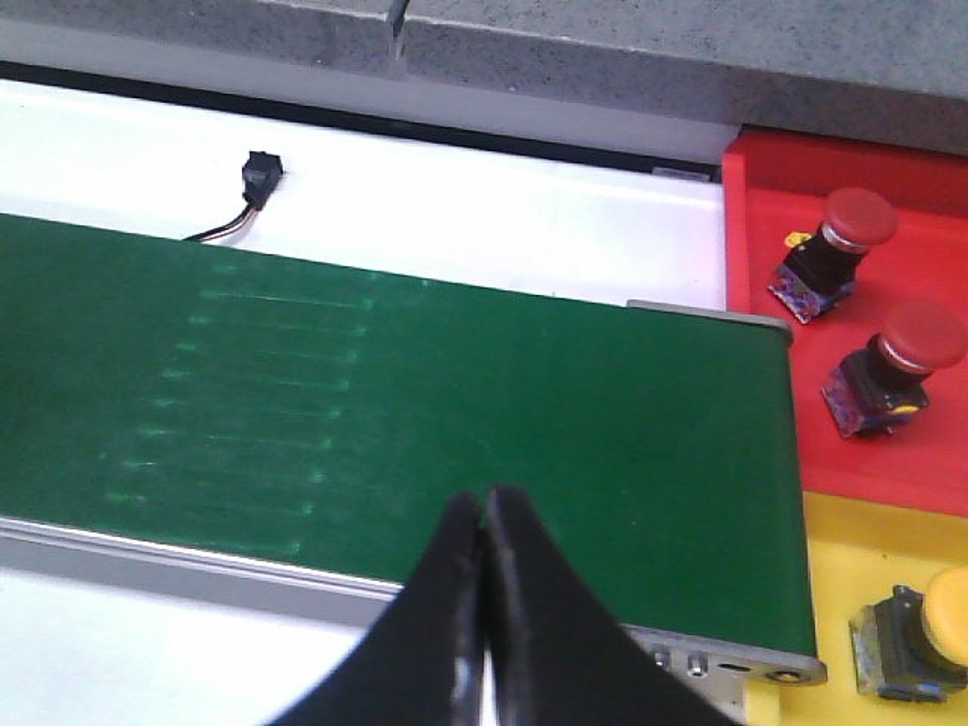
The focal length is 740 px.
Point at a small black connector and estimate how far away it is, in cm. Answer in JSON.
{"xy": [263, 167], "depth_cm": 48.4}
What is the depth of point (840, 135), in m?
0.455
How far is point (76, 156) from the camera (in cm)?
50.0
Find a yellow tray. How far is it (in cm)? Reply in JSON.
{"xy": [868, 548], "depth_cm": 36.3}
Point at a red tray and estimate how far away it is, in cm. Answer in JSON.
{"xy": [778, 174], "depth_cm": 49.0}
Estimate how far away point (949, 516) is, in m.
0.344
